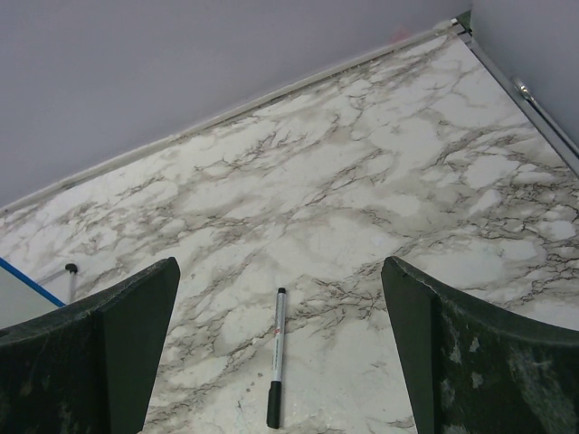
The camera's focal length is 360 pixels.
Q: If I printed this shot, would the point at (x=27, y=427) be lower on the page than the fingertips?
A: yes
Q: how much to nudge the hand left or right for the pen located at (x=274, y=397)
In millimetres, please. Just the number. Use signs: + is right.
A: -12
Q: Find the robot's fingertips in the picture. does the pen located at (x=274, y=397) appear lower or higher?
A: lower
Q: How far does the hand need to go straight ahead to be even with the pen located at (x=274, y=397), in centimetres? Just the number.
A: 0.9
